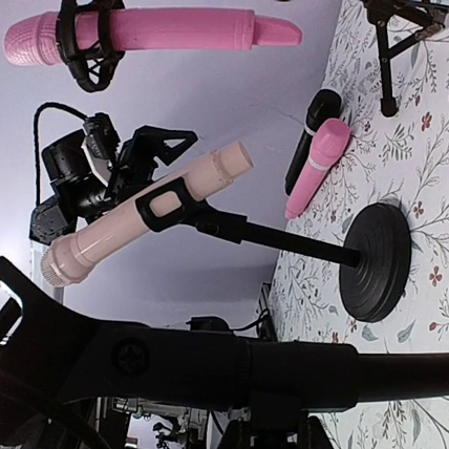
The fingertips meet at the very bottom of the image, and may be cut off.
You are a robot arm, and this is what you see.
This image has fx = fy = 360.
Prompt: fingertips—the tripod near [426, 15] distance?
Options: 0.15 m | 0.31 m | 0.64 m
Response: 0.31 m

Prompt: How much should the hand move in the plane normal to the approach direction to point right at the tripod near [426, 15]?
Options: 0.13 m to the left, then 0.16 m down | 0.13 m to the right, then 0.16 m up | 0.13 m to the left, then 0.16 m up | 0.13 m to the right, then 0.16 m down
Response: 0.13 m to the right, then 0.16 m up

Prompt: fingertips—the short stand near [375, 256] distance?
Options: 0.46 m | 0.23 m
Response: 0.23 m

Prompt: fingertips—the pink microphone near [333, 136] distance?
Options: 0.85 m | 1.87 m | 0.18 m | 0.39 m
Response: 0.39 m

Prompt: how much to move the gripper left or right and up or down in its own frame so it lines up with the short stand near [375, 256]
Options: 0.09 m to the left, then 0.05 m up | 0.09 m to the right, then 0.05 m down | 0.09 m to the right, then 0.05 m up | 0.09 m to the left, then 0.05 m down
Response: 0.09 m to the right, then 0.05 m down

